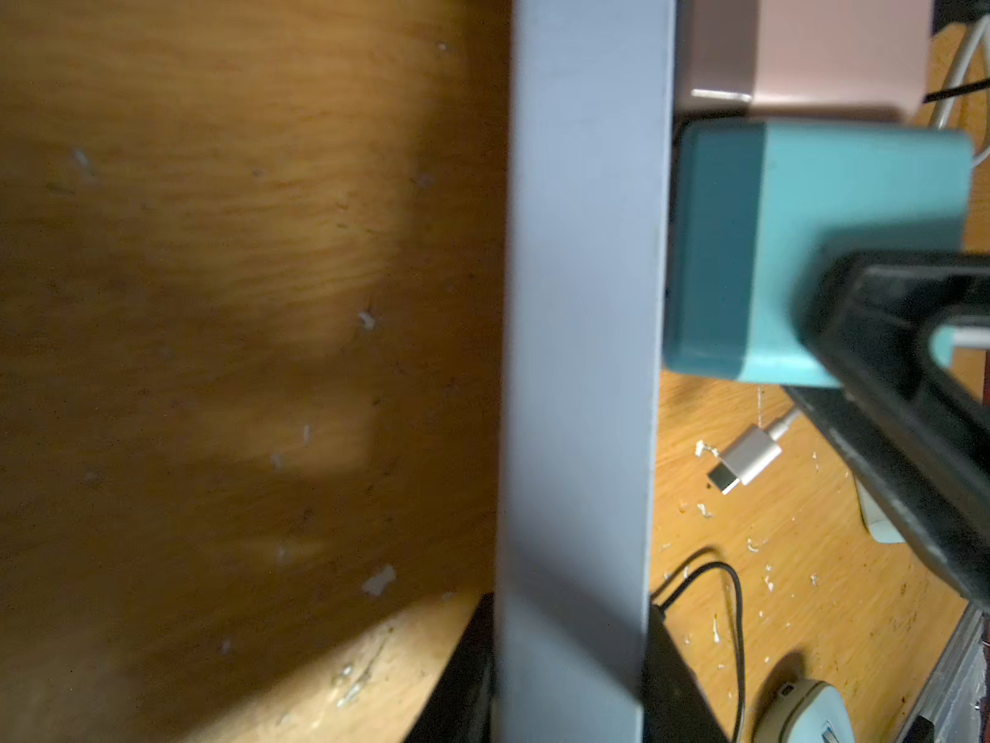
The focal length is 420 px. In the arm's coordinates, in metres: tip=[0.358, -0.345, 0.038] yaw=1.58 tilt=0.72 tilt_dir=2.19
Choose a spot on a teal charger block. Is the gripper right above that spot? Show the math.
Teal charger block: pixel (791, 194)
Going straight down, the gripper lands at: (502, 562)
Offset right in the image ~ 0.017 m
Offset up in the image ~ 0.079 m
Image right, in the arm's axes = (cos(yaw), sin(yaw)) = (cos(1.58), sin(1.58)) = (-0.009, 1.000)
Image up, in the arm's axes = (-sin(yaw), cos(yaw)) = (-1.000, -0.009)
Move = offset right * image right + offset up * image up = 0.017 * (-0.009, 1.000) + 0.079 * (-1.000, -0.009) = (-0.079, 0.016) m
New position = tip + move = (0.358, -0.345) + (-0.079, 0.016) = (0.279, -0.329) m
Length of the move = sqrt((-0.079)**2 + 0.016**2) = 0.081 m
Lined up (within 0.02 m)? 0.081 >= 0.02, so no
